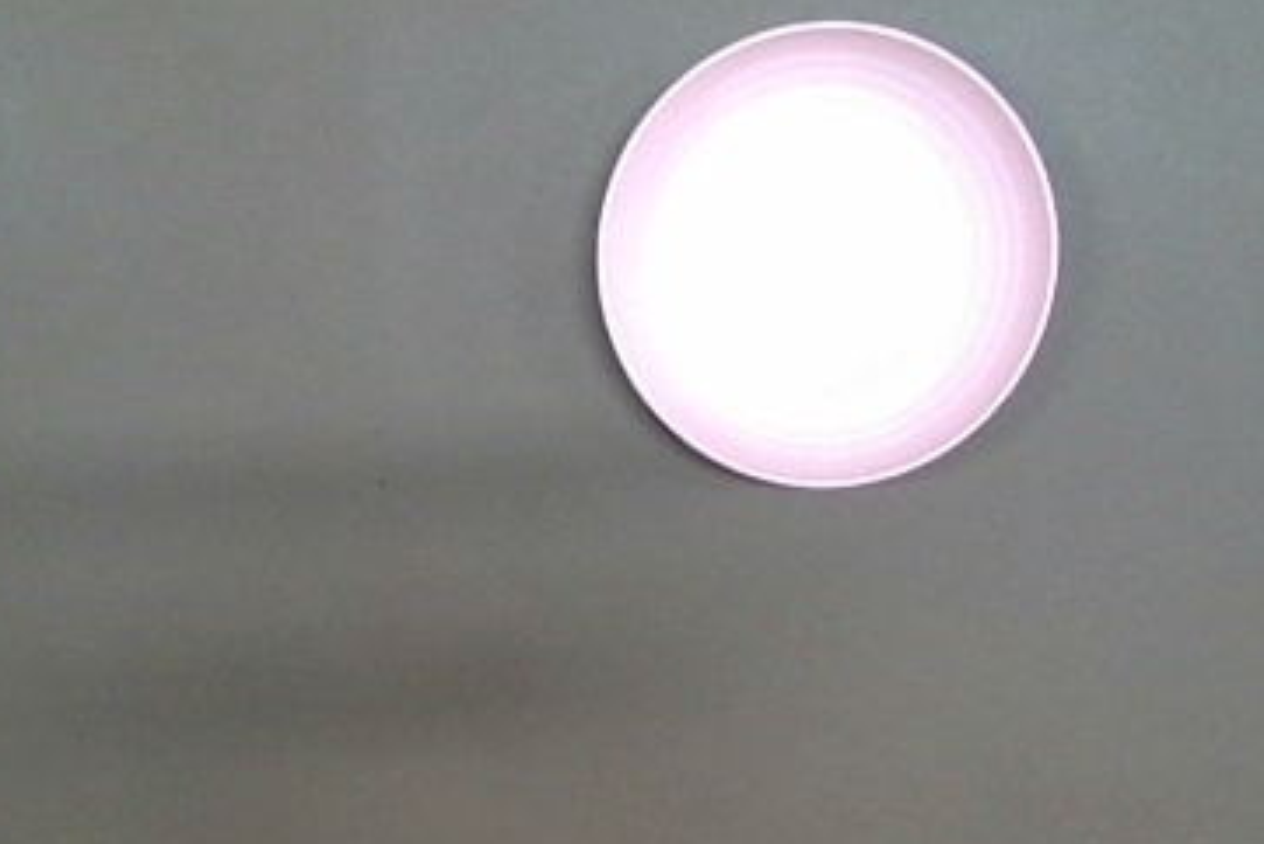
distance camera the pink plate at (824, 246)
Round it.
About 59 cm.

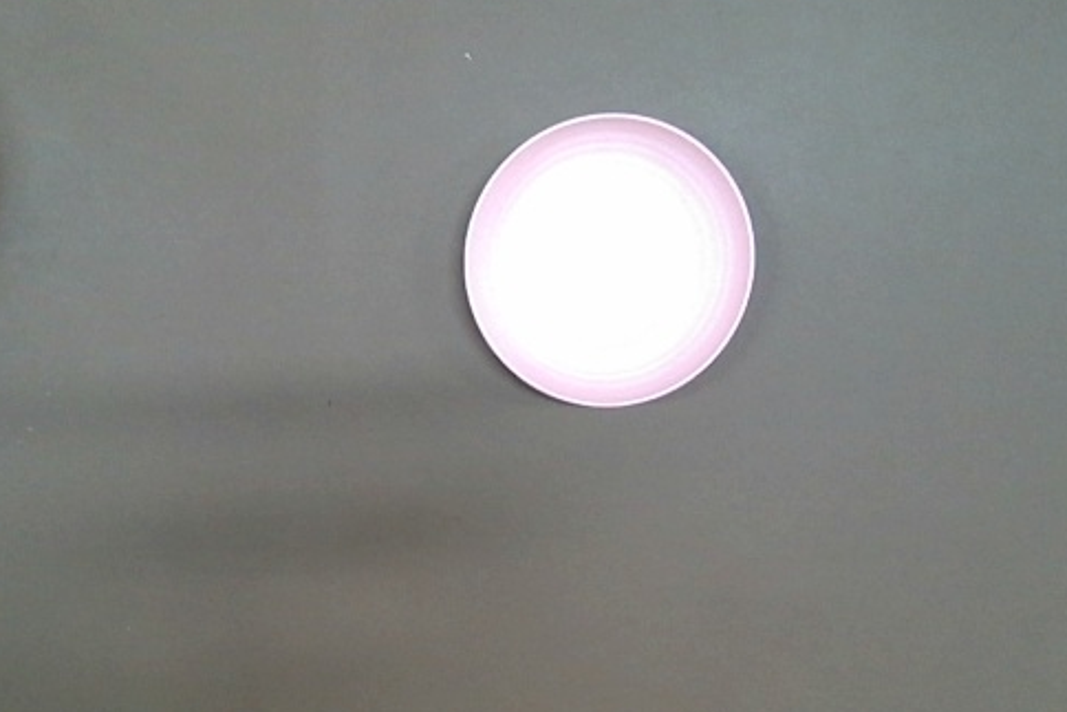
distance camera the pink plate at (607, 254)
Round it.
About 59 cm.

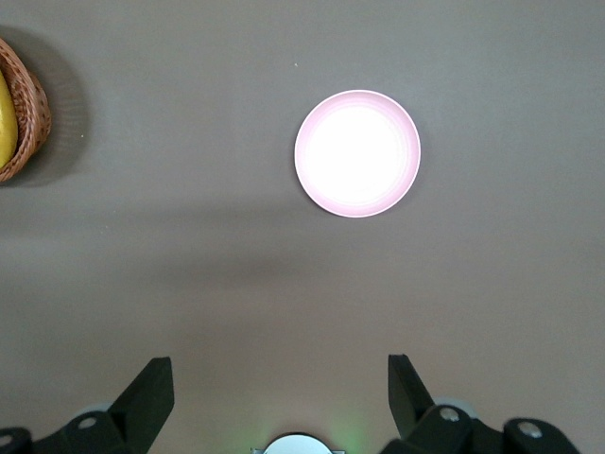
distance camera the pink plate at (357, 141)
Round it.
About 58 cm.

